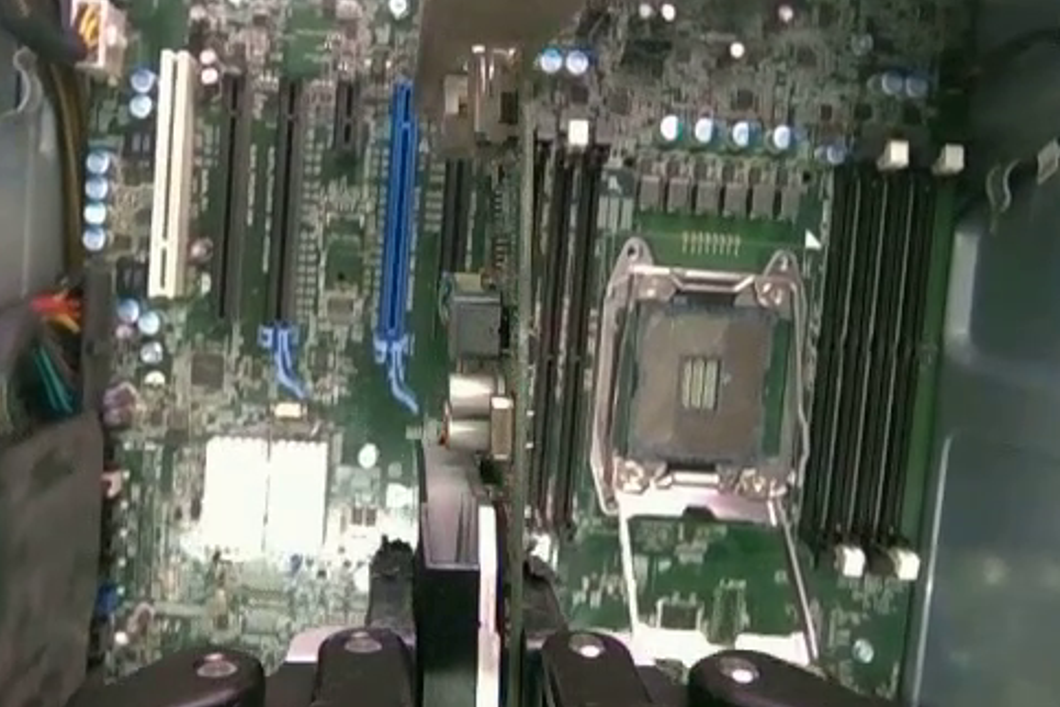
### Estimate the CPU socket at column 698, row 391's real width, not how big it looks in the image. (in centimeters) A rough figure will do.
8

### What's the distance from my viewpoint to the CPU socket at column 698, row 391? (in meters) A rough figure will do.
0.32

